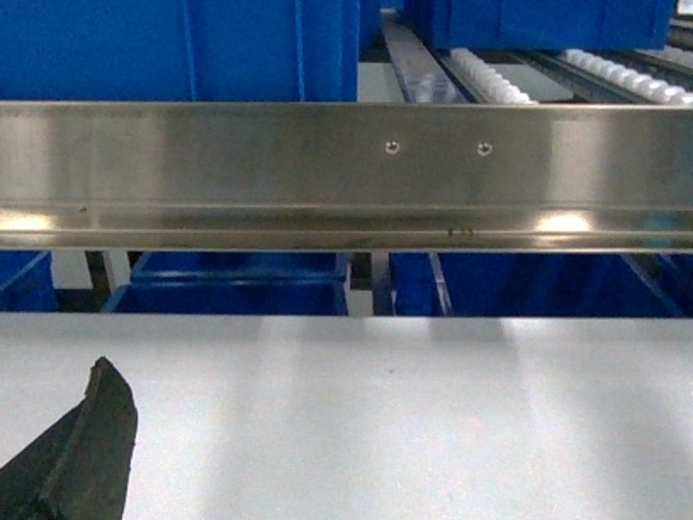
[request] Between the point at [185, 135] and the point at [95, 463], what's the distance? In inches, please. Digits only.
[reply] 14.2
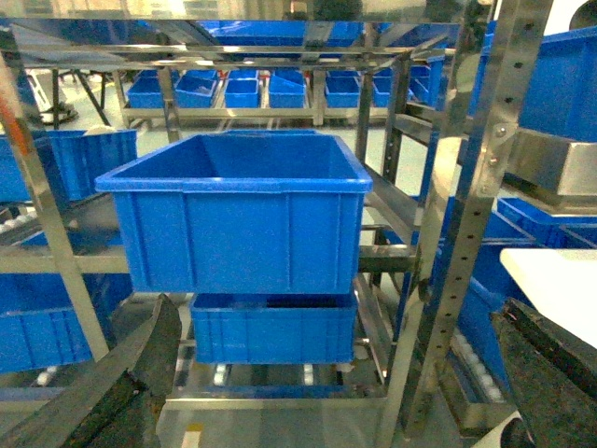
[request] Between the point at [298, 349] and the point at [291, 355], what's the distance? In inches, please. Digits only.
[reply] 1.0
